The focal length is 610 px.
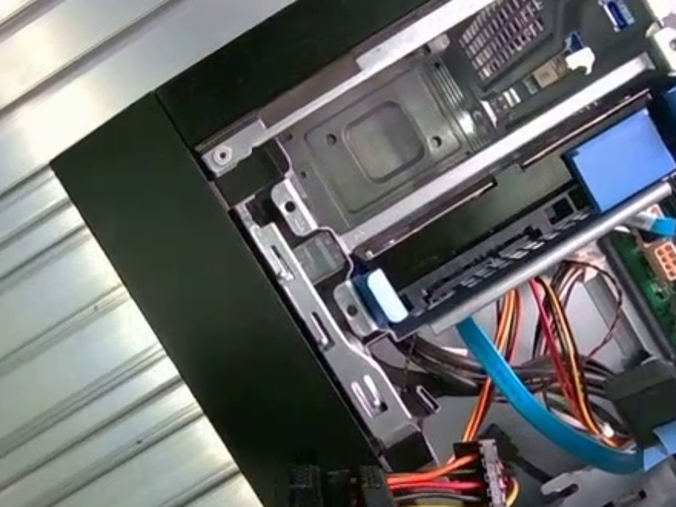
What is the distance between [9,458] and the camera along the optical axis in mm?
336

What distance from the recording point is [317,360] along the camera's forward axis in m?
0.168

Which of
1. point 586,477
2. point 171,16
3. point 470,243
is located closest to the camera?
point 470,243

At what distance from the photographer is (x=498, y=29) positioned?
0.884 feet

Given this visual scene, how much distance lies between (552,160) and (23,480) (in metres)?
0.329

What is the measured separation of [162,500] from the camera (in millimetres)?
341

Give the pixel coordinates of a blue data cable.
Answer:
[527,400]

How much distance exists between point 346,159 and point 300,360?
18.5 centimetres

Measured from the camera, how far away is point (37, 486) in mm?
337

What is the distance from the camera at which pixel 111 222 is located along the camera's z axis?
0.163 meters

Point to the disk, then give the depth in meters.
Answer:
(500, 258), 0.193 meters

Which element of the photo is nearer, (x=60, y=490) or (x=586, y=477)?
(x=586, y=477)

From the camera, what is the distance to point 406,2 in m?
0.164

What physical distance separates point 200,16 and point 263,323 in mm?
230

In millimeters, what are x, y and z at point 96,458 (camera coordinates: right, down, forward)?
(-139, 118, 339)

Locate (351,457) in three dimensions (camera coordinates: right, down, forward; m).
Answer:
(0.004, 0.057, 0.169)

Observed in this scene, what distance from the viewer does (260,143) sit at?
6.68 inches

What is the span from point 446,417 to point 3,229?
27.1cm

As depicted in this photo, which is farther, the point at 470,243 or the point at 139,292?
the point at 470,243
